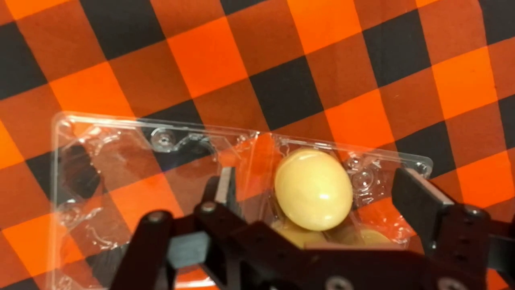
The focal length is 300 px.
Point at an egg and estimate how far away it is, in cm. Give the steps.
Pixel: (312, 181)
Opposite edges: (289, 154), (336, 225)
Apparent size = √((336 - 289)² + (225 - 154)²) = 85 px
Actual size ≈ 4.8 cm
Distance = focal length × actual size / apparent size = 300 × 4.8 / 85 = 16.9 cm
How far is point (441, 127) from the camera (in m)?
0.215
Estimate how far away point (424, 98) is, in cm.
21.0
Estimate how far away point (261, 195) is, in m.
0.214
